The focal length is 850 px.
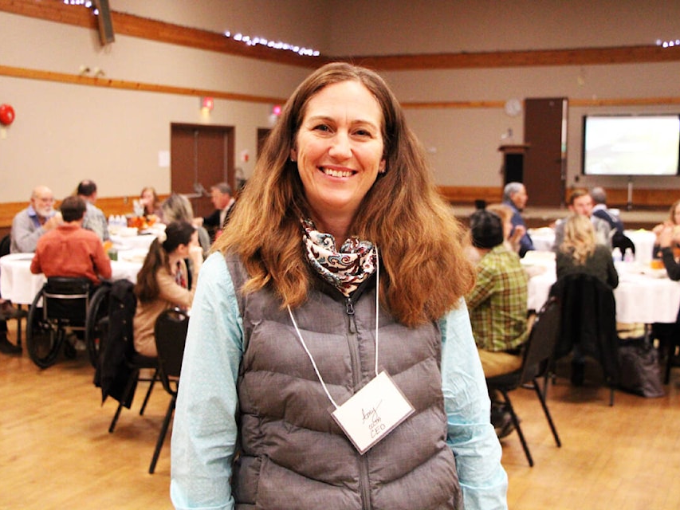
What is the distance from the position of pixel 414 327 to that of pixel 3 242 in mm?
6936

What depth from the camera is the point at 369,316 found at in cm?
147

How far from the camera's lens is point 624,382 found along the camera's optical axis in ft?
19.1

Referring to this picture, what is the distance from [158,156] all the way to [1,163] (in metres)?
2.99

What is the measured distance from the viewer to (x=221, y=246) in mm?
1489

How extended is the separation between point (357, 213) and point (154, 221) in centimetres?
783

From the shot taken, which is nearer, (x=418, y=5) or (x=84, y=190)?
(x=84, y=190)

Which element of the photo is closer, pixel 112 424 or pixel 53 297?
pixel 112 424

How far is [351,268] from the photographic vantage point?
1.46m

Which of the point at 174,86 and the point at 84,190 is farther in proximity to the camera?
the point at 174,86

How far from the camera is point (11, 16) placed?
9.83m

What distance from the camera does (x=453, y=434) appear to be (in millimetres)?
1546

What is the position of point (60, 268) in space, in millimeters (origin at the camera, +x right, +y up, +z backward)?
(-2014, -100, -6140)

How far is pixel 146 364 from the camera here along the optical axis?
4.72m

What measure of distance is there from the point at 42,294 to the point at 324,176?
5.19 metres

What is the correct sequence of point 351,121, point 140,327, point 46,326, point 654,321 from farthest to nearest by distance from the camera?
point 46,326 > point 654,321 > point 140,327 > point 351,121

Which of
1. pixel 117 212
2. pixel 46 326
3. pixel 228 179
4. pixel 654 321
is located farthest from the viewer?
pixel 228 179

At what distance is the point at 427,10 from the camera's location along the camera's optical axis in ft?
54.4

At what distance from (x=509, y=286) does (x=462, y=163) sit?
12.3 metres

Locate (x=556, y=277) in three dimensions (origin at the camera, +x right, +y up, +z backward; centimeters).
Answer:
(152, -16, -593)

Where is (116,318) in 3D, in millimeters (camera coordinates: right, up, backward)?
(-1236, -351, -4719)

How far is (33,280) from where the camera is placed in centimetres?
643

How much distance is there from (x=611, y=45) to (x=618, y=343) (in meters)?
11.1
